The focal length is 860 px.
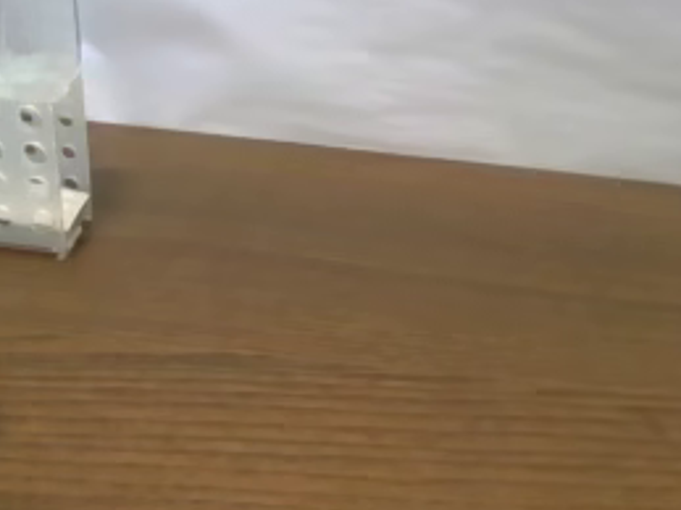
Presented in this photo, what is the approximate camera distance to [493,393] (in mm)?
408

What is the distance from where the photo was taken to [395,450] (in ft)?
1.202

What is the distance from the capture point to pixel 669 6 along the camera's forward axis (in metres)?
0.586

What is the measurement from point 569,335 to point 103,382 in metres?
0.241

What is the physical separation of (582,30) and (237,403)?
0.373 metres

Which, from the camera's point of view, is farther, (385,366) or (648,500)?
(385,366)

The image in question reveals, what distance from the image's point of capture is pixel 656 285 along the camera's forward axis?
515 mm

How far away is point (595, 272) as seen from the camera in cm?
52.1

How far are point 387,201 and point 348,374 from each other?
0.635 ft

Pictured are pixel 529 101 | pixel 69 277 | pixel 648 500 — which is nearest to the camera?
pixel 648 500

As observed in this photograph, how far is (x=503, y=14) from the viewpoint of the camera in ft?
1.949

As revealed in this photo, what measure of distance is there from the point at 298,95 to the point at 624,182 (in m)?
0.251

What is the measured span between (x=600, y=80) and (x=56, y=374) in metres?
0.424

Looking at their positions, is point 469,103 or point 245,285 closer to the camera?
point 245,285

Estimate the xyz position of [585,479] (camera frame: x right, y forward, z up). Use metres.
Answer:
(0.105, 0.362, -0.097)

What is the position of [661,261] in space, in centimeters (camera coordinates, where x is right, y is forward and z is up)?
(20.4, 54.2, -0.4)

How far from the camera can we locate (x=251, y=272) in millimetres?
484

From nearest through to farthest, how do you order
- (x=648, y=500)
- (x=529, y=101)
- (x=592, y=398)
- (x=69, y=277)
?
(x=648, y=500) → (x=592, y=398) → (x=69, y=277) → (x=529, y=101)

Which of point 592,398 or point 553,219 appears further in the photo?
point 553,219

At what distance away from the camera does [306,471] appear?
0.352 metres

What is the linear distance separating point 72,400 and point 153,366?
41 mm

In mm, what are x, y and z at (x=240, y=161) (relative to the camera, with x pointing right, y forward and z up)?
(-69, 610, 64)

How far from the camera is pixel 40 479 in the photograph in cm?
33.5
